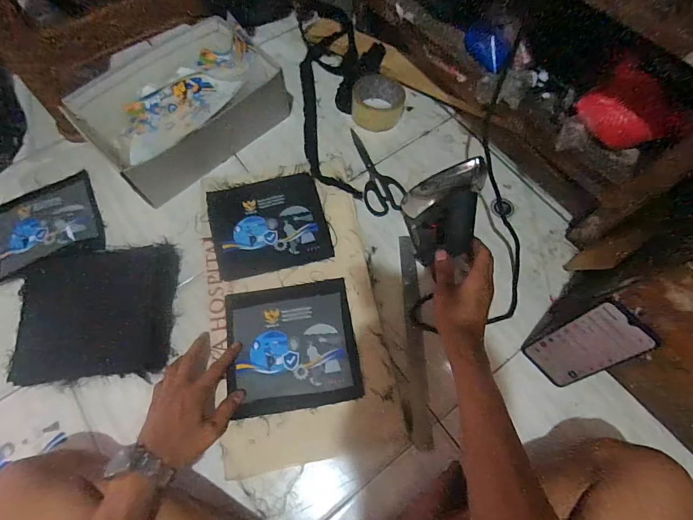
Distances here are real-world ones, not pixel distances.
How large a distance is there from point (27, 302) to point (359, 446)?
1.625ft

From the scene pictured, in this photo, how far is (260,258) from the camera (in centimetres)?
56.0

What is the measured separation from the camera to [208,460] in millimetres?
456

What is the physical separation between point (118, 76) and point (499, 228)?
67.7 centimetres

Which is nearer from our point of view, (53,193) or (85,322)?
(85,322)

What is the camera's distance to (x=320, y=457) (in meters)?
0.472

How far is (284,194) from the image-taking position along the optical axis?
60.6 cm

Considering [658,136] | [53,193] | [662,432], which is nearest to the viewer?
[658,136]

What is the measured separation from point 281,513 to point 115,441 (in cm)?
24.0

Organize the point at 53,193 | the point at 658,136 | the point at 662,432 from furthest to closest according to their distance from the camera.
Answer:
the point at 53,193 > the point at 662,432 > the point at 658,136

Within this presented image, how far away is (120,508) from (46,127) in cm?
64.1

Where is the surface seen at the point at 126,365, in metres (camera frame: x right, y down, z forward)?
(-0.316, 0.152, 0.516)

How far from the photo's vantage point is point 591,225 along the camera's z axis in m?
0.553

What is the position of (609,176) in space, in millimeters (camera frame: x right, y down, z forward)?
(377, -119, 514)

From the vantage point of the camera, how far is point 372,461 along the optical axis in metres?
0.469

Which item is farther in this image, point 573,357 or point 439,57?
point 439,57

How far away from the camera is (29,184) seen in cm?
60.5

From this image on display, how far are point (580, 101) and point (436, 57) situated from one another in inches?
9.55

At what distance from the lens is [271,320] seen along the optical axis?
52.5 cm

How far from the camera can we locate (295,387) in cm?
49.1

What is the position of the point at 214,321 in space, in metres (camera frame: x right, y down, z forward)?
(-0.193, 0.089, 0.526)

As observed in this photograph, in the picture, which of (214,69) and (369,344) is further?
(214,69)

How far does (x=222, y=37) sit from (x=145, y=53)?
5.21 inches
